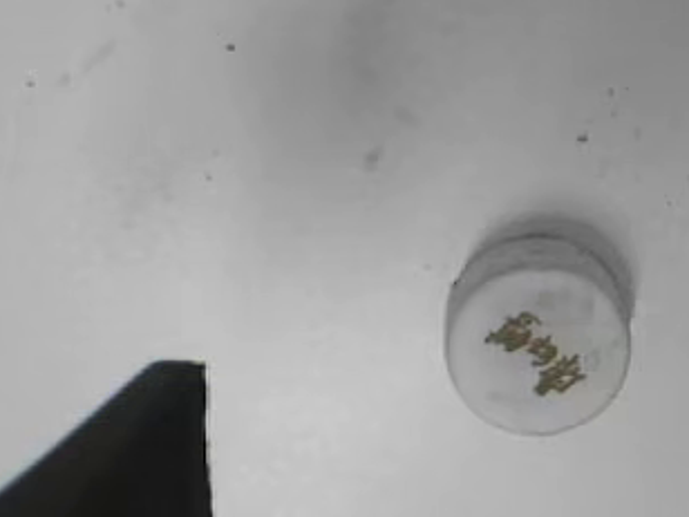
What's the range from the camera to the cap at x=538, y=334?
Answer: Somewhere near 16.0 centimetres.
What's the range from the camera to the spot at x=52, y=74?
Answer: Somewhere near 17.2 centimetres.
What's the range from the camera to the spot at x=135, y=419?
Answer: Somewhere near 10.5 centimetres.
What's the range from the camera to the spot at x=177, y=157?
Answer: Somewhere near 17.3 centimetres.
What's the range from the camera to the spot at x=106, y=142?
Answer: Somewhere near 17.4 centimetres.
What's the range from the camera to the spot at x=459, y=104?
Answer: Somewhere near 16.3 centimetres.
